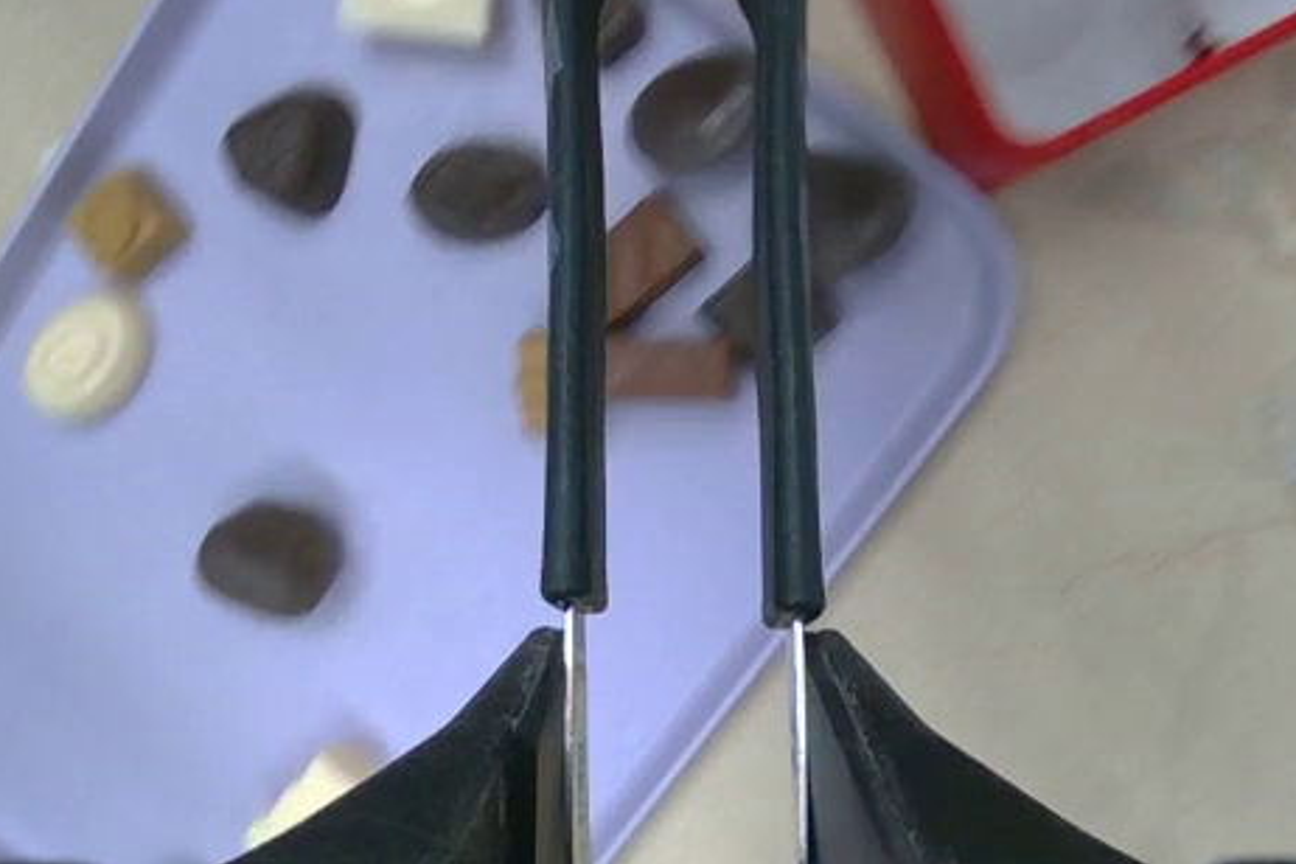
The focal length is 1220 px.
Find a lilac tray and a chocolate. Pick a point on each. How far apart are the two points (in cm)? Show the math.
Lilac tray: at (54, 705), depth ≈ 33.7 cm
Chocolate: at (295, 136), depth ≈ 29.8 cm
Offset across the image ≈ 16.6 cm
Depth offset = 33.7 - 29.8 = 3.9 cm
Distance = sqrt(offset across the image^2 + depth offset^2) = sqrt(16.6^2 + 3.9^2) = 17.1 cm
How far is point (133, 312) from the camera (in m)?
0.315
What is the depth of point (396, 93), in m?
0.308
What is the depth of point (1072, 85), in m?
0.298
